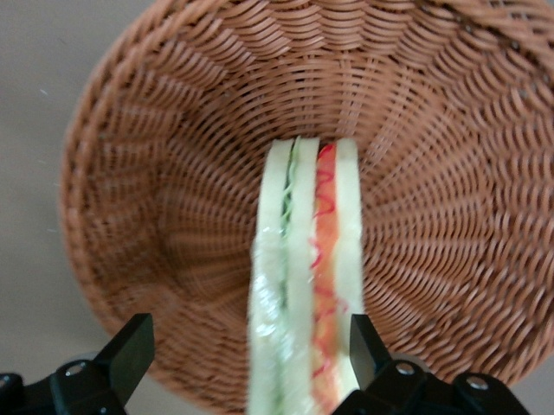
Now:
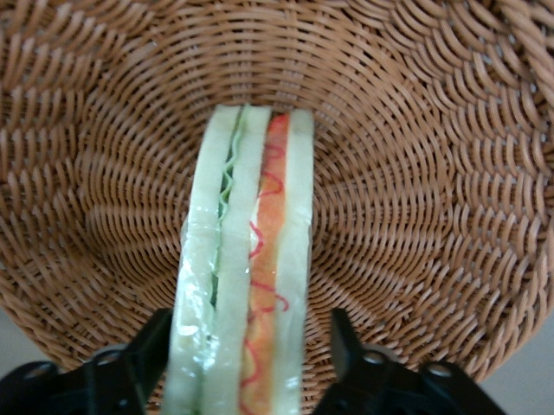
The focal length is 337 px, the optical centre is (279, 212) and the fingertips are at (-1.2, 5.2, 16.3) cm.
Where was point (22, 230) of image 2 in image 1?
[119, 261]
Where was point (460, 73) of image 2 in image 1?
[498, 104]
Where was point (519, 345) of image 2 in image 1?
out of view
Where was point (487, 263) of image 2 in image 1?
[531, 262]
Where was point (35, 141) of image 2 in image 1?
[128, 185]
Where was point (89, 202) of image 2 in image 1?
[167, 232]
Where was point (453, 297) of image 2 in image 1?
[499, 295]
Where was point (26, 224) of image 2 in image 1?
[121, 256]
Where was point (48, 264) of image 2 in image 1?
[138, 289]
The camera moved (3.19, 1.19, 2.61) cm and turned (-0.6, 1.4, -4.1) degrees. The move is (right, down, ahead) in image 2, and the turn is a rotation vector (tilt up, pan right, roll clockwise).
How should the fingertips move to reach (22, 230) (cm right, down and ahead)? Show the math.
In image 1: (119, 261)
Lens distortion: small
Without the rotation = (119, 261) rotated by (0.6, -1.4, 4.1) degrees = (106, 246)
Parallax in x = 106 - 22 = 84 px
Pixels from centre = 106 - 279 = -173 px
Depth = (focal length * move right - pixels from centre * move ahead) / parallax = (337 * 3.19 - (-173) * 2.61) / 84 = (1075.03 - (-451.53)) / 84 = 1526.56 / 84 = 18.2 cm
Right of the camera = (x - centre x) * depth / focal length = (22 - 279) * 18.2 / 337 = -13.9 cm
Down from the camera = (y - centre y) * depth / focal length = (230 - 212) * 18.2 / 337 = 1.0 cm
Offset = (right, down, depth) - fingertips = (-13.9, 1.0, 18.2) - (-1.2, 5.2, 16.3) = (-12.7, -4.2, 1.9) cm
Between the fingers? no
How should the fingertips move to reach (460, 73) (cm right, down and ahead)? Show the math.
In image 1: (498, 104)
Lens distortion: small
Without the rotation = (498, 104) rotated by (0.6, -1.4, 4.1) degrees = (494, 117)
Parallax in y = 117 - 73 = 44 px
Pixels from centre = 117 - 212 = -95 px
Depth = (focal length * move down - pixels from centre * move ahead) / parallax = (337 * 1.19 - (-95) * 2.61) / 44 = (401.03 - (-247.95)) / 44 = 648.98 / 44 = 14.7 cm
Right of the camera: about 8.0 cm
Down from the camera: about -6.1 cm
Offset = (right, down, depth) - fingertips = (8.0, -6.1, 14.7) - (-1.2, 5.2, 16.3) = (9.2, -11.3, -1.6) cm
Between the fingers? no
